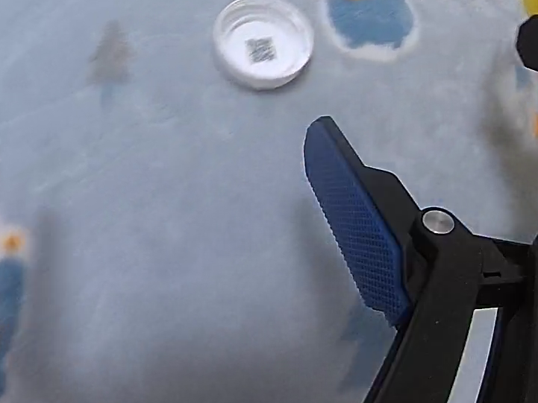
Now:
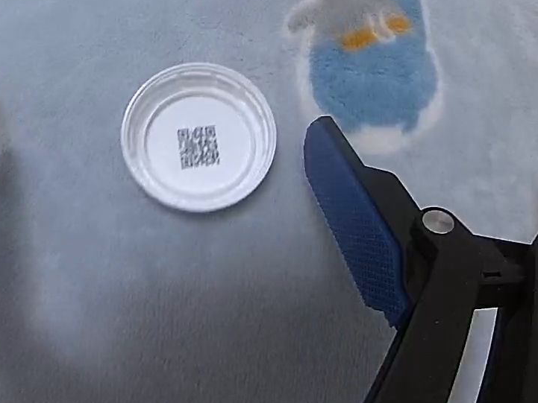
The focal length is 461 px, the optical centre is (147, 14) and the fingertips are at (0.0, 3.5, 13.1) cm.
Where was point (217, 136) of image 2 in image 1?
[273, 43]
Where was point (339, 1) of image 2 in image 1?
out of view
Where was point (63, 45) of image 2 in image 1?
out of view
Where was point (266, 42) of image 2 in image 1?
out of view
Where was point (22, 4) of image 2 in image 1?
out of view
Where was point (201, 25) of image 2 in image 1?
out of view
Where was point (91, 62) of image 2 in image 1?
[184, 2]
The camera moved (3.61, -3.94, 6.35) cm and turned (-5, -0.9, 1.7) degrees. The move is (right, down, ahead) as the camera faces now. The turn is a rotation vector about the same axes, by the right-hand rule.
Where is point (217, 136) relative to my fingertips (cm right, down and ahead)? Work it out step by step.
In image 1: (273, 43)
Lens distortion: small
Corrected for the turn = (273, 43) rotated by (5, 0.9, -1.7) degrees = (281, -1)
Parallax in y = -1 - 136 = -137 px
Pixels from centre = -1 - 14 = -15 px
Depth = (focal length * move down - pixels from centre * move ahead) / parallax = (461 * (-3.94) - (-15) * 6.35) / (-137) = (-1816.34 - (-95.25)) / (-137) = -1721.09 / (-137) = 12.6 cm
Right of the camera = (x - centre x) * depth / focal length = (217 - 147) * 12.6 / 461 = 1.9 cm
Down from the camera = (y - centre y) * depth / focal length = (136 - 14) * 12.6 / 461 = 3.3 cm
From the fingertips = (right, down, depth) - fingertips = (1.9, 3.3, 12.6) - (0.0, 3.5, 13.1) = (1.9, -0.2, -0.5) cm
Between the fingers? yes
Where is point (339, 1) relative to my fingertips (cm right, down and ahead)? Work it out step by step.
In image 1: out of view, so can't triangulate
Depth ≈ 14.7 cm
Right of the camera ≈ 6.5 cm
Down from the camera ≈ -0.4 cm
From the fingertips = (right, down, depth) - fingertips = (6.5, -0.4, 14.7) - (0.0, 3.5, 13.1) = (6.5, -3.9, 1.6) cm
Between the fingers? no
